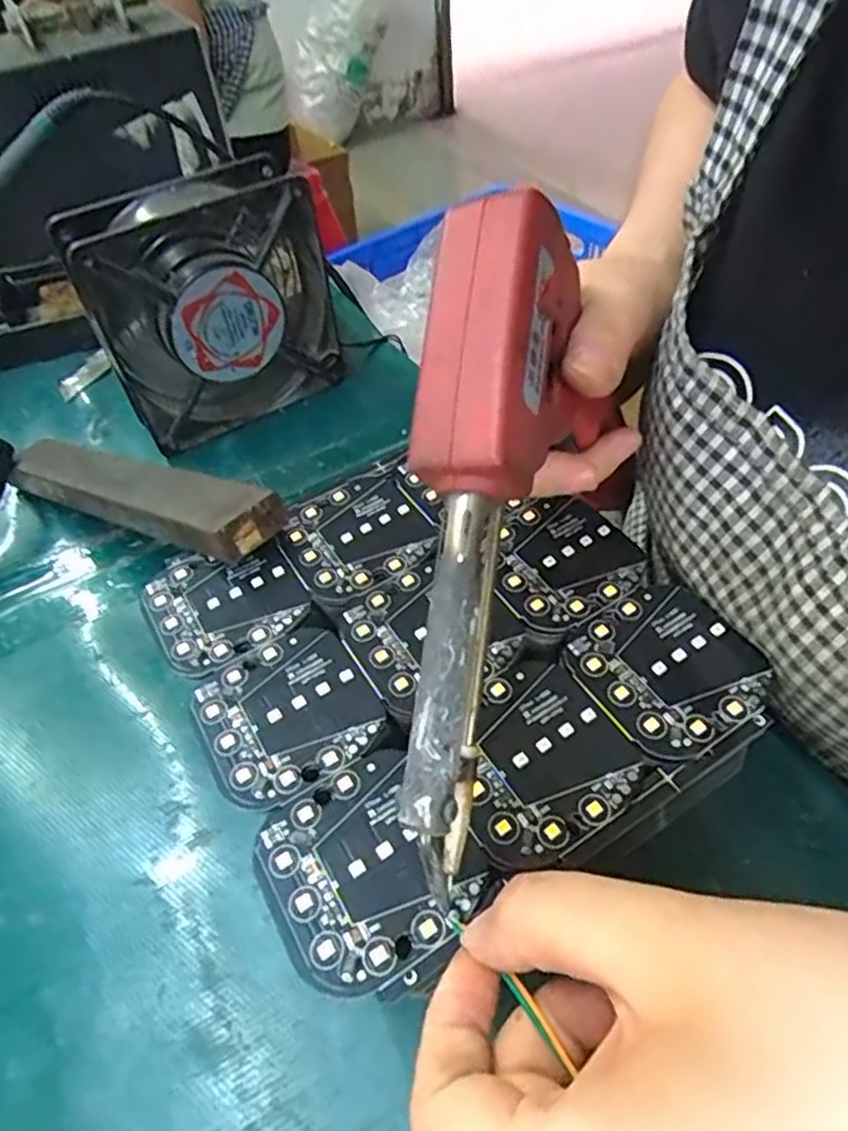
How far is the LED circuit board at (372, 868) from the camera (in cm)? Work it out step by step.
Edge pixels: (309, 798), (426, 990)
True span ≈ 6.0 cm
Span in pixels = √((426 − 309)² + (990 − 798)²) = 225 px
Focal length ≈ 680 px
Distance from the camera = focal length × true span / span in pixels = 680 × 6.0 / 225 = 18.1 cm
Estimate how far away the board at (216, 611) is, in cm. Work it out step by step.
Edge pixels: (155, 638), (291, 565)
True span ≈ 5.5 cm
Span in pixels = √((291 − 155)² + (638 − 565)²) = 154 px
Distance from the camera = focal length × true span / span in pixels = 680 × 5.5 / 154 = 24.3 cm
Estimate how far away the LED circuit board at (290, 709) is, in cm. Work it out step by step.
Edge pixels: (213, 776), (369, 683)
True span ≈ 5.7 cm
Span in pixels = √((369 − 213)² + (776 − 683)²) = 182 px
Distance from the camera = focal length × true span / span in pixels = 680 × 5.7 / 182 = 21.3 cm
